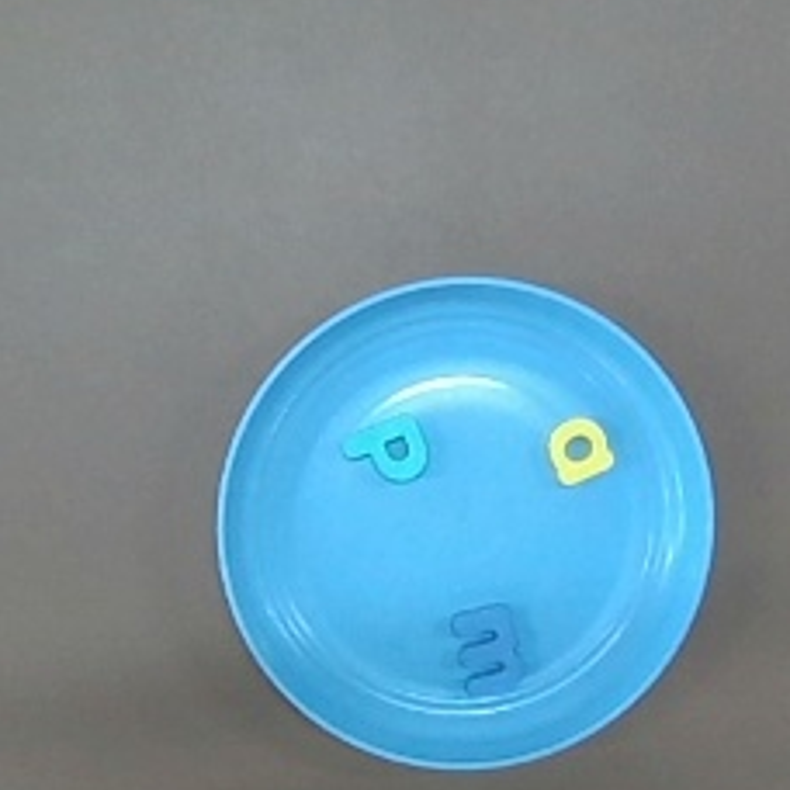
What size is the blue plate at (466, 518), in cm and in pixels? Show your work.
Physical size: about 19.5 cm
Edge pixels: (220, 523), (712, 523)
Apparent size = 712 - 220 = 492 px
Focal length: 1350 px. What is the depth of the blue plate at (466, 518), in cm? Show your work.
Distance from the camera = focal length * physical size / apparent size = 1350 * 19.5 / 492 = 53.5 cm
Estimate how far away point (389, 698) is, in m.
0.55
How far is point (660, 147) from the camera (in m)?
0.54
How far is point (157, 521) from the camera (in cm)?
55.2
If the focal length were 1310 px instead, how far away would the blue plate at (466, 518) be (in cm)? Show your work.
Distance from the camera = focal length * physical size / apparent size = 1310 * 19.5 / 492 = 51.9 cm
